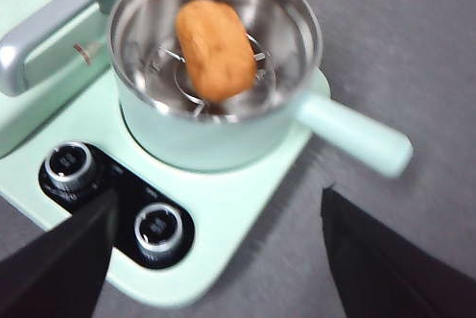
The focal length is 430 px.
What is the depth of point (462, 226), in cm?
39.6
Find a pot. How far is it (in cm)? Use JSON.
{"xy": [193, 134], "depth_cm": 29.3}
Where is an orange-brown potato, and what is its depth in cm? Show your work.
Pixel: (221, 63)
Opposite edges: (186, 58), (246, 37)
Size in pixels = √((246 - 186)² + (58 - 37)²) = 64 px
True size ≈ 4.8 cm
Depth = focal length × true size / size in pixels = 430 × 4.8 / 64 = 32.2 cm
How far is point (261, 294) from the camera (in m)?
0.352
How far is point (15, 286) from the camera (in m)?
0.075
